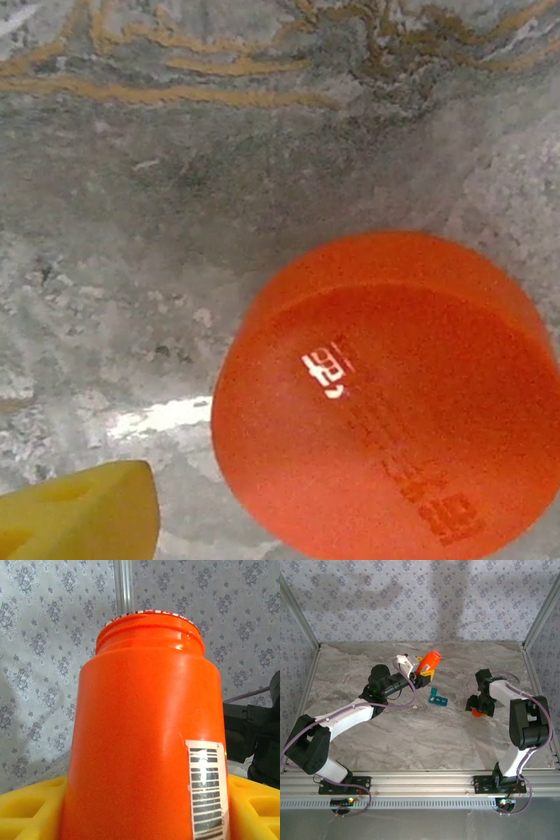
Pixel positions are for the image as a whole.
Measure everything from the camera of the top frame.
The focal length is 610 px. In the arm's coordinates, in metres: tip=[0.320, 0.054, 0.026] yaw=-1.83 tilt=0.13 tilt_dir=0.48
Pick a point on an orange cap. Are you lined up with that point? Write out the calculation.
Orange cap: at (392, 394)
Going straight down, the gripper lands at: (364, 485)
Gap right in the picture ≈ 0.005 m
Gap up in the picture ≈ 0.020 m
Picture right, in the arm's axes = (cos(yaw), sin(yaw)) = (cos(-1.83), sin(-1.83)) = (-0.256, -0.967)
Picture up, in the arm's axes = (-sin(yaw), cos(yaw)) = (0.967, -0.256)
Move = gap right · picture right + gap up · picture up = 0.005 · (-0.256, -0.967) + 0.020 · (0.967, -0.256) = (0.018, -0.010) m
New position = tip + move = (0.320, 0.054) + (0.018, -0.010) = (0.338, 0.044) m
Length of the move = √(0.018² + (-0.010)²) = 0.021 m
Lined up (within 0.02 m)? 0.021 ≥ 0.02, so no
